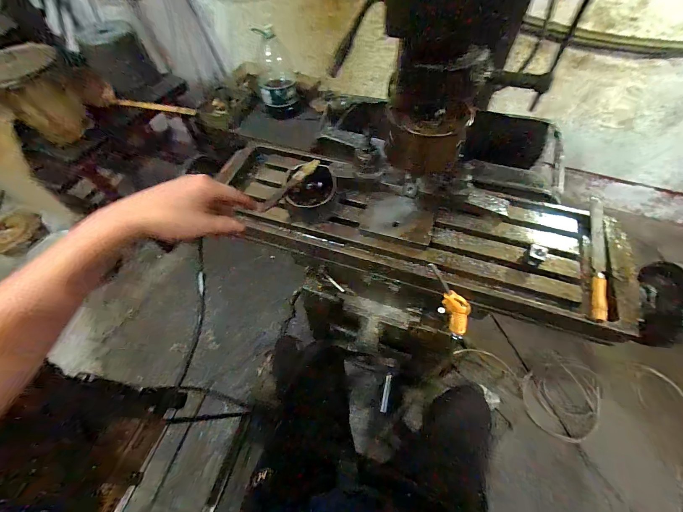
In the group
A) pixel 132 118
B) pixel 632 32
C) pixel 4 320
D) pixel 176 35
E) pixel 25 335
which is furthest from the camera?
pixel 176 35

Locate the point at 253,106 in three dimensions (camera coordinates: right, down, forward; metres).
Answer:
(-0.429, -0.733, 1.405)

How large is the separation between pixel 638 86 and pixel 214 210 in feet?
5.63

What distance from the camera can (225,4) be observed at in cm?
170.0

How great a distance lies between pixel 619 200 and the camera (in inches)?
62.35

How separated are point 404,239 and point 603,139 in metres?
1.56

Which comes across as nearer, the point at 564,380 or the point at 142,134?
the point at 142,134

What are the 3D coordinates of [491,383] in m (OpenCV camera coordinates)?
(0.560, 0.477, 1.075)

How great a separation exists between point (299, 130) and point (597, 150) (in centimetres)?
154.3

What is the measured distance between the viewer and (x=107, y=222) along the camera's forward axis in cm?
26.7

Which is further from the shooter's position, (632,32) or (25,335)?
(632,32)

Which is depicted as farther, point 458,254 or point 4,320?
point 458,254

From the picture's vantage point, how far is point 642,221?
158.1cm

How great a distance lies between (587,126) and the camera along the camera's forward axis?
1357 millimetres

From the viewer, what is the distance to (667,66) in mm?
1134

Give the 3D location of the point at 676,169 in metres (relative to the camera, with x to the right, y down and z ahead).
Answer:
(1.619, -0.418, 1.388)

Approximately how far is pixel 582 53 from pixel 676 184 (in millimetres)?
850

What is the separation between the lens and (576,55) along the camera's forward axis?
120.3 cm

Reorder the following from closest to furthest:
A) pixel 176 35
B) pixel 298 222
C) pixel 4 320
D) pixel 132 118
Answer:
pixel 4 320, pixel 298 222, pixel 132 118, pixel 176 35

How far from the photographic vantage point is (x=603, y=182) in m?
1.57

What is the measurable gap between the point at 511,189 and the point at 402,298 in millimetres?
312

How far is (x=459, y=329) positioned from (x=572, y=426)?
39.45 inches

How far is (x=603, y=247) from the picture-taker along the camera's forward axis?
0.51m
